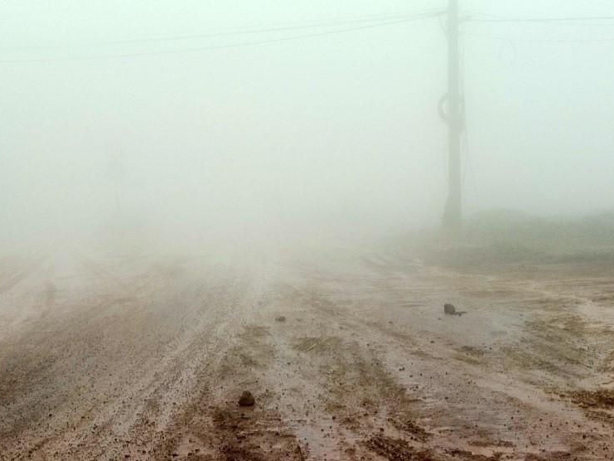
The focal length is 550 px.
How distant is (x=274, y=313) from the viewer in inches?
388

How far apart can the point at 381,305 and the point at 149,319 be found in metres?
4.28

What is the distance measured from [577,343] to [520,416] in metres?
2.88

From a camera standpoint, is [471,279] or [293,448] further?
[471,279]

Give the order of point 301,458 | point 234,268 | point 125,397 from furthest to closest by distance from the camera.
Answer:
point 234,268, point 125,397, point 301,458

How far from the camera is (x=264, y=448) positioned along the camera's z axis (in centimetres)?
469

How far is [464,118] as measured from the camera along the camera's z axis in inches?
846

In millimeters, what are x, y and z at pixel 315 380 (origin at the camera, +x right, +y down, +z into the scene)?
(97, 1750, 6379)

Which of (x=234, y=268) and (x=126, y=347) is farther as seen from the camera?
(x=234, y=268)

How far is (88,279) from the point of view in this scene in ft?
48.2

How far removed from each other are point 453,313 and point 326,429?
4966 millimetres

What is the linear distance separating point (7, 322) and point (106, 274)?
5734 mm

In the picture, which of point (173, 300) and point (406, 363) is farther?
point (173, 300)

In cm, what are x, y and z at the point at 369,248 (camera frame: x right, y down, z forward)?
(242, 70, 2122)

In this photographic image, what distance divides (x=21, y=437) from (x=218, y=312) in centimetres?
502

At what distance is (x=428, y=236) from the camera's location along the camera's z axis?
21.8 m

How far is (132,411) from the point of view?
5.58m

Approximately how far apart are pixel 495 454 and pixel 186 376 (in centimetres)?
372

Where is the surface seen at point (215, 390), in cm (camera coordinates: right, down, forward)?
(-103, 180, 612)

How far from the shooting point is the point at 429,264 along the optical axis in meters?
16.2

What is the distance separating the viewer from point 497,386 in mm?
5943

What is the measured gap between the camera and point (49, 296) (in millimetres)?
12175

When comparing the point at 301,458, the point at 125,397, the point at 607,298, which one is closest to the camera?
the point at 301,458
